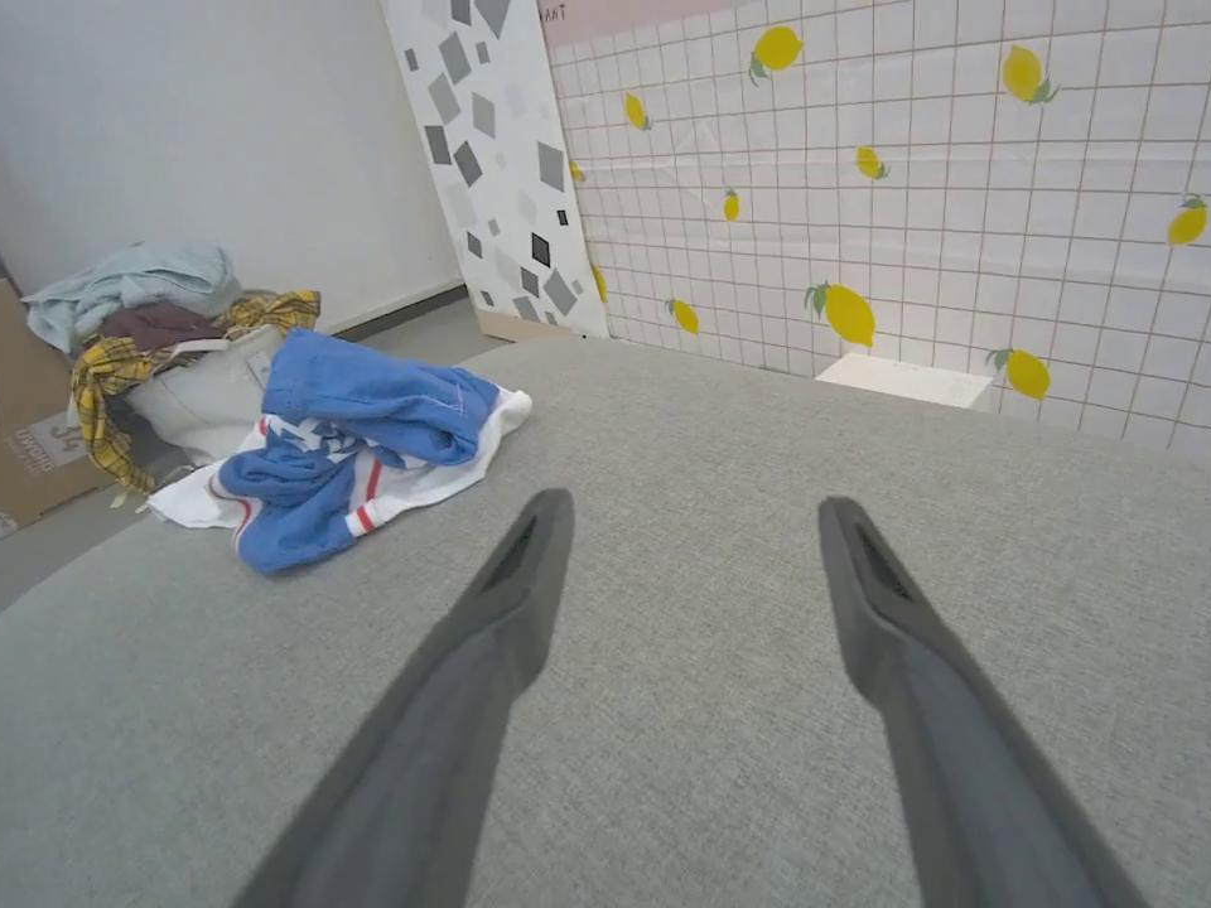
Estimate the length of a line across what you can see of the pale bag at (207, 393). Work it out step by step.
Physical span: about 33.2 cm
Edges: (164, 440), (273, 325)
Span in the image = sqrt((273 - 164)^2 + (440 - 325)^2) = 158 px
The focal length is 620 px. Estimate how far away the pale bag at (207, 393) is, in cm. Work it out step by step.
Distance = focal length * physical span / span in the image = 620 * 33.2 / 158 = 130.3 cm
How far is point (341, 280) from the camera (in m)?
1.77
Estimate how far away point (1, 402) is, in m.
1.14
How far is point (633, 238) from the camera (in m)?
1.14
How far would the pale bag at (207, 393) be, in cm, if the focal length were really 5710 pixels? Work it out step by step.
Distance = focal length * physical span / span in the image = 5710 * 33.2 / 158 = 1199.8 cm
